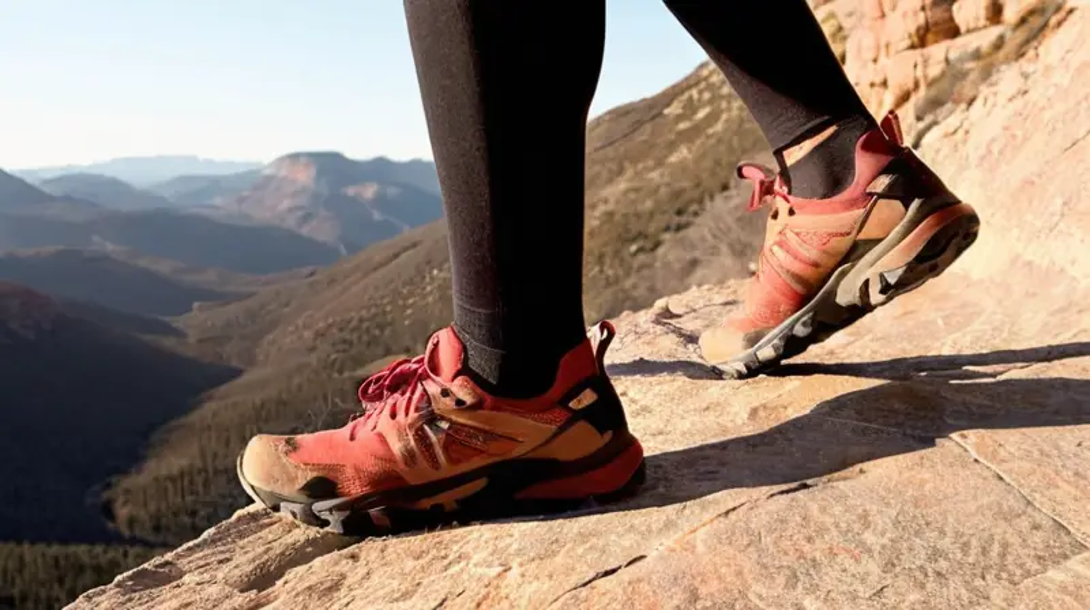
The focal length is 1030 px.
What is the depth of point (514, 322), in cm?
68.6
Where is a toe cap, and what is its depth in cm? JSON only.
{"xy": [274, 466], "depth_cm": 73.6}
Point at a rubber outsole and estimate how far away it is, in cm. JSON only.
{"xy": [461, 496], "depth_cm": 72.1}
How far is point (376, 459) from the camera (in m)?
0.718
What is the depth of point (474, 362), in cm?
70.9
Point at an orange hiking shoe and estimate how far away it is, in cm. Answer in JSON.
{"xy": [453, 447], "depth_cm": 71.3}
